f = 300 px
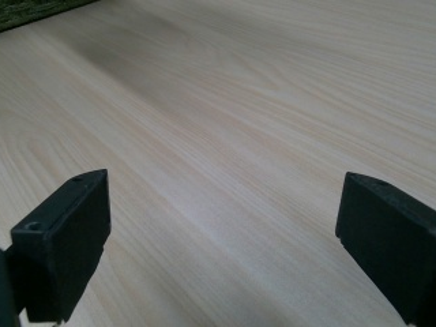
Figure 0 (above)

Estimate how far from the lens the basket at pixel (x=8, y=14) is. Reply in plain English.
0.314 m from the camera.

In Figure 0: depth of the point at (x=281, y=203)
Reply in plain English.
Somewhere near 0.168 m.

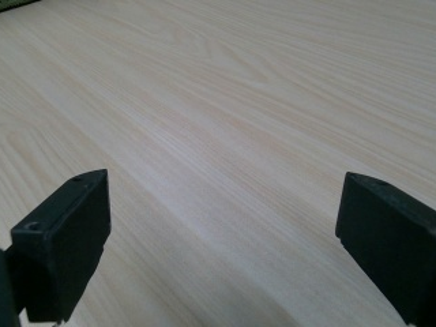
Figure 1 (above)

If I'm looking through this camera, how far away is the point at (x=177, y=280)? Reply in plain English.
About 0.135 m.

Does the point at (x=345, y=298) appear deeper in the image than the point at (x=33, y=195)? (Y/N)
N

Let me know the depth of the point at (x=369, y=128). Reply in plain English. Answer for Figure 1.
Around 0.204 m.

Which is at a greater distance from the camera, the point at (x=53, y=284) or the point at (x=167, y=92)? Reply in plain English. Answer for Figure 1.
The point at (x=167, y=92) is more distant.

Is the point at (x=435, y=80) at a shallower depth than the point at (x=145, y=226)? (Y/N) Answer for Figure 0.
N

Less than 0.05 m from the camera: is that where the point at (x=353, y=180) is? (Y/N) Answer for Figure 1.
N

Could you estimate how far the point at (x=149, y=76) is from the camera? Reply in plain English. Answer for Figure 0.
Maybe 0.253 m.

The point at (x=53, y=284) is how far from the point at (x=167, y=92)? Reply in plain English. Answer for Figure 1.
Around 0.180 m.

